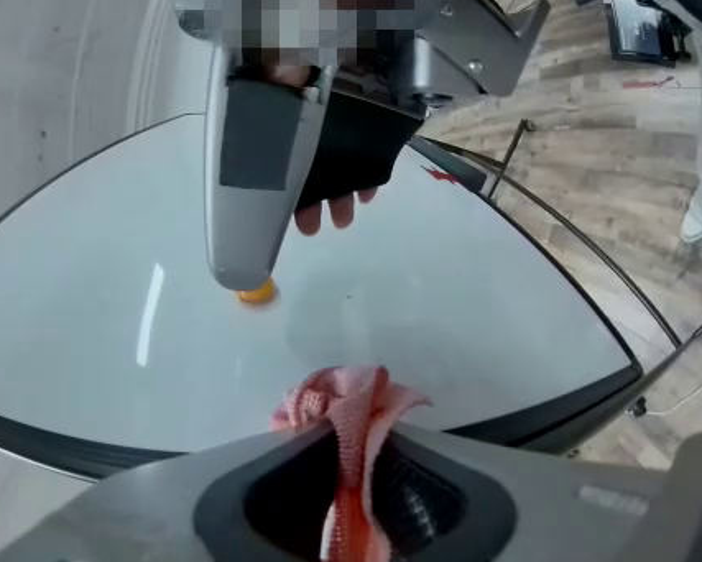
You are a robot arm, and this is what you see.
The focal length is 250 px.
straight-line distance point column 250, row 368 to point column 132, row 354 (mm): 76
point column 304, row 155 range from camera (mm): 68
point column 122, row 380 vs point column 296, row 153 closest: point column 296, row 153
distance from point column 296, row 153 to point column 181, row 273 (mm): 162
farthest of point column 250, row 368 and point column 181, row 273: point column 181, row 273
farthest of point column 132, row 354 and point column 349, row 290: point column 349, row 290
